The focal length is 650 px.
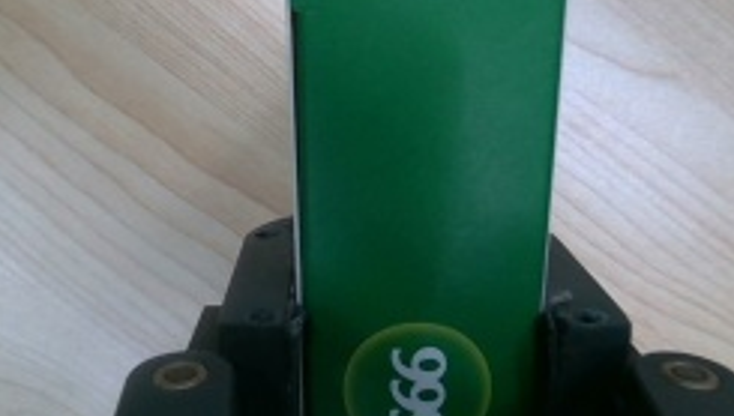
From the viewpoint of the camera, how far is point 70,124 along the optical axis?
0.202 metres

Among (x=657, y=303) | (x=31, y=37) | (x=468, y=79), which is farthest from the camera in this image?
(x=657, y=303)

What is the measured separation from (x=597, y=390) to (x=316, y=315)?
0.115ft

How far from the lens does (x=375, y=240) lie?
0.249 feet

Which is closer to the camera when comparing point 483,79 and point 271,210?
point 483,79

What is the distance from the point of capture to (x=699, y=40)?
0.675 feet

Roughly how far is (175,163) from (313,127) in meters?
0.144

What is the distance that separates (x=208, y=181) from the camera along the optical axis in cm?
20.7

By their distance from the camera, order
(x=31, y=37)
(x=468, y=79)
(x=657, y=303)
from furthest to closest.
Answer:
(x=657, y=303), (x=31, y=37), (x=468, y=79)

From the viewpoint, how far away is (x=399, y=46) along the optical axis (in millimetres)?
71

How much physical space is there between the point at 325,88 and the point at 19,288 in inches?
7.19

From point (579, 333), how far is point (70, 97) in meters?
0.178

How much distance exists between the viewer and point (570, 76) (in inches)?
8.10

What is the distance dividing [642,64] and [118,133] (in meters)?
0.165

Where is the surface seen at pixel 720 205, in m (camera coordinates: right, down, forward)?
(0.115, -0.001, 0.216)

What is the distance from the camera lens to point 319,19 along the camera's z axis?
70 millimetres

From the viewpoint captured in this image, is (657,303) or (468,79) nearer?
(468,79)

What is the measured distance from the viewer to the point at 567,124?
8.21 inches

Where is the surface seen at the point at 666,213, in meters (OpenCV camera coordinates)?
(0.097, 0.002, 0.215)

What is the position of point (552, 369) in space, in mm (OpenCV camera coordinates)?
(22, 19, 77)

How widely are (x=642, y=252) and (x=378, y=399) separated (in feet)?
0.538

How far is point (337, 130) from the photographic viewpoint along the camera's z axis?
73mm
